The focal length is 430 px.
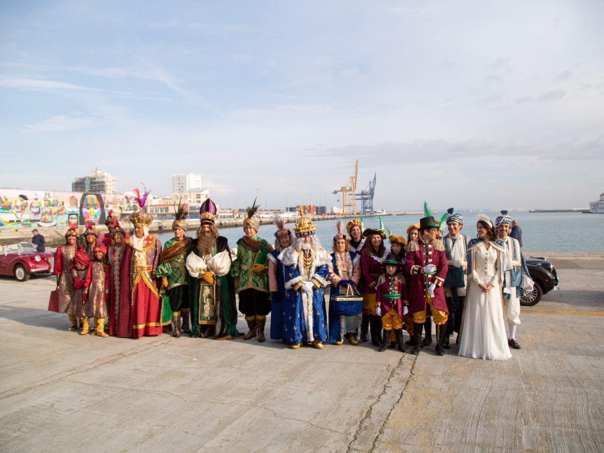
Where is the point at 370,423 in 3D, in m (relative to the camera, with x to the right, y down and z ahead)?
(0.59, 1.67, 3.60)

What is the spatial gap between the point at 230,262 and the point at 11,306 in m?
6.01

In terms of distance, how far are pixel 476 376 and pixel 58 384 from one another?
454 centimetres

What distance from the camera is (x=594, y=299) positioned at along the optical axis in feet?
27.5

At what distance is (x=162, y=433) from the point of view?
3.53m

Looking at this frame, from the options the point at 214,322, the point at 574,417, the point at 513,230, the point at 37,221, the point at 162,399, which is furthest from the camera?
the point at 37,221

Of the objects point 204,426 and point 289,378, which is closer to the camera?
point 204,426

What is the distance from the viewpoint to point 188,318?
6902mm

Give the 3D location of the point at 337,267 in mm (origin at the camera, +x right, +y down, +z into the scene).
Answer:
(483, 567, 5796)

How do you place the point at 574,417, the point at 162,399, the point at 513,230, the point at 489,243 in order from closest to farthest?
1. the point at 574,417
2. the point at 162,399
3. the point at 489,243
4. the point at 513,230

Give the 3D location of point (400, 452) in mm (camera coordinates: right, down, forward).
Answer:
(732, 1683, 3153)

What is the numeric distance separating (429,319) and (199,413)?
3201 mm

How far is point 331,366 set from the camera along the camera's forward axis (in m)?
4.97

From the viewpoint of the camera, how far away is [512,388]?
13.6ft

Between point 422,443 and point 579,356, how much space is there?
9.58ft

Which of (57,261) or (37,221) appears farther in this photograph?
(37,221)

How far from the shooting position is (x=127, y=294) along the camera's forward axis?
255 inches

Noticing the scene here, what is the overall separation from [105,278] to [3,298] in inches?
209

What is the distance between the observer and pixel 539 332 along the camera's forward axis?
614cm

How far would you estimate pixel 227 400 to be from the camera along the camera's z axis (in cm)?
412

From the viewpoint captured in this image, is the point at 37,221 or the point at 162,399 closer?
the point at 162,399

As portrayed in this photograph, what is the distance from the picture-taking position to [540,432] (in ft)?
10.9

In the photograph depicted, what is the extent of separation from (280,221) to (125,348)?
2.83m
